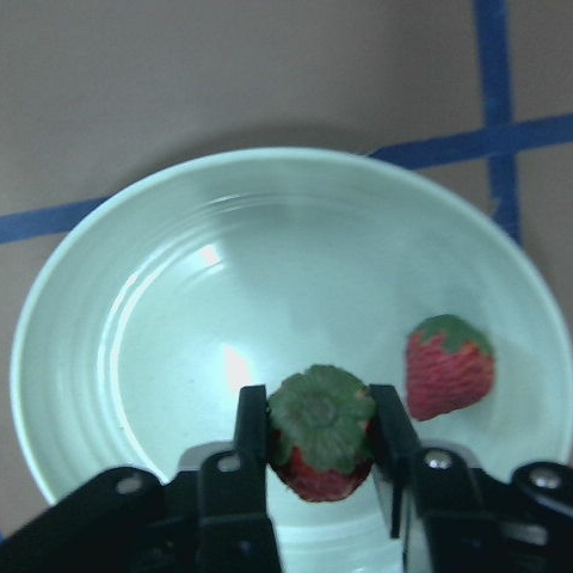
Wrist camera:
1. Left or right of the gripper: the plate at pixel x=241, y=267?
left
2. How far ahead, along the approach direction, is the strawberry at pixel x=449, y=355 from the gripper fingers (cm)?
2.9
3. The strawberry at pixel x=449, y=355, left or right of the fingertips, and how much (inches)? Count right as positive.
+1.7
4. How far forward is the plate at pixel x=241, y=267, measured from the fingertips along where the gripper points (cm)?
4.6
